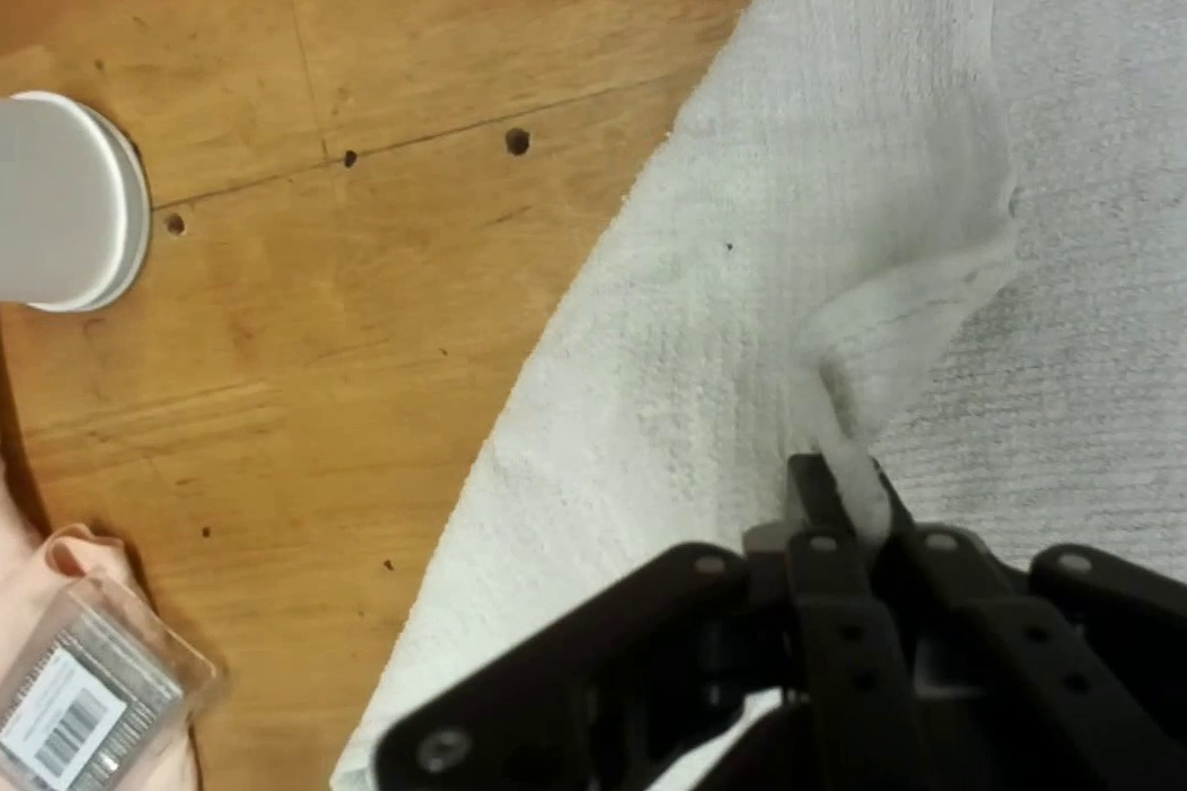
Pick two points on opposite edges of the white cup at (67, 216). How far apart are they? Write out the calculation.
True size ≈ 8.5 cm
Endpoints: (67, 99), (67, 311)
Apparent size = 311 - 99 = 212 px
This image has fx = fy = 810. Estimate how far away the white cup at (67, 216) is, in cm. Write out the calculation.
Distance from the camera = focal length × true size / apparent size = 810 × 8.5 / 212 = 32.5 cm
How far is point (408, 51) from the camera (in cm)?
29.0
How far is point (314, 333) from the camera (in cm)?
32.0
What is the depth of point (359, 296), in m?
0.312
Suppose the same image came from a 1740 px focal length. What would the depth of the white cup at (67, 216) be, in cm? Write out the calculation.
Distance from the camera = focal length × true size / apparent size = 1740 × 8.5 / 212 = 69.8 cm
